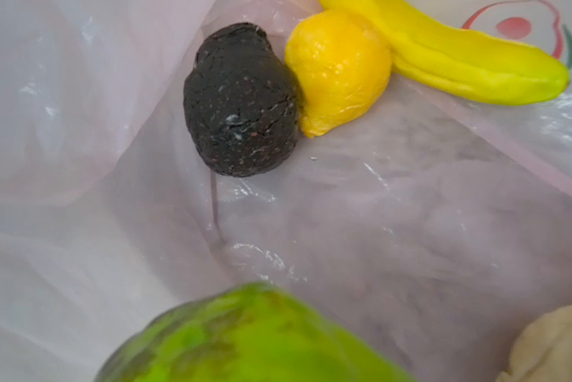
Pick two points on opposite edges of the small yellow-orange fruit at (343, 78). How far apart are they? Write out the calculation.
True size ≈ 5.3 cm
Edge pixels: (328, 10), (352, 119)
Size in the image = √((352 − 328)² + (119 − 10)²) = 112 px
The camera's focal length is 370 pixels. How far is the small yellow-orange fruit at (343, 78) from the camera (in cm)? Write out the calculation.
Distance = focal length × true size ÷ size in the image = 370 × 5.3 ÷ 112 = 17.5 cm
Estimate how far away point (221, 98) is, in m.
0.166
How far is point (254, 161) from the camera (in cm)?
17.6
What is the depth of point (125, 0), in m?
0.243
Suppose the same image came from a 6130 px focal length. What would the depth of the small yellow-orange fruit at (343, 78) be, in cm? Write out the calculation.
Distance = focal length × true size ÷ size in the image = 6130 × 5.3 ÷ 112 = 290.1 cm
